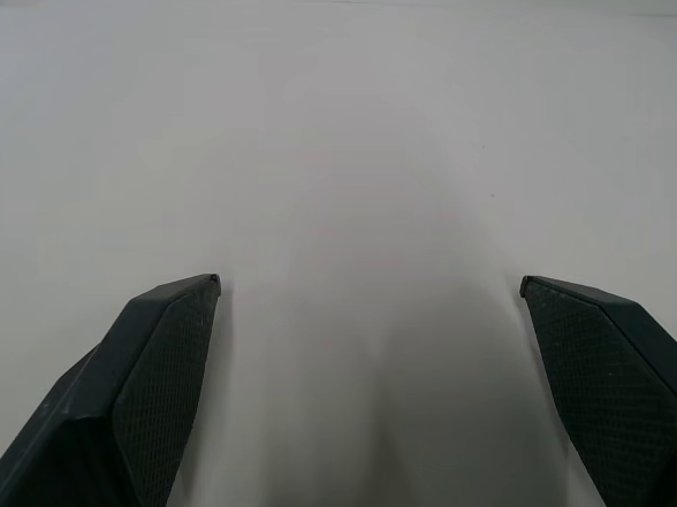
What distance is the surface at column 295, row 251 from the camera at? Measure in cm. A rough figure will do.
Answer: 12 centimetres.
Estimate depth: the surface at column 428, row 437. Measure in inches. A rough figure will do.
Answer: 3 inches.
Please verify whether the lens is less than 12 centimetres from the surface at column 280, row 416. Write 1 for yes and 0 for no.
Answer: 1
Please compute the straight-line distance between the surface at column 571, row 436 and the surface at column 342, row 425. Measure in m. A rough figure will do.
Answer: 0.04 metres.
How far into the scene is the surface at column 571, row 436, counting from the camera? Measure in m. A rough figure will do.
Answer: 0.08 metres.
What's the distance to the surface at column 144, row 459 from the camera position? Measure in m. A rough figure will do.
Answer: 0.06 metres.
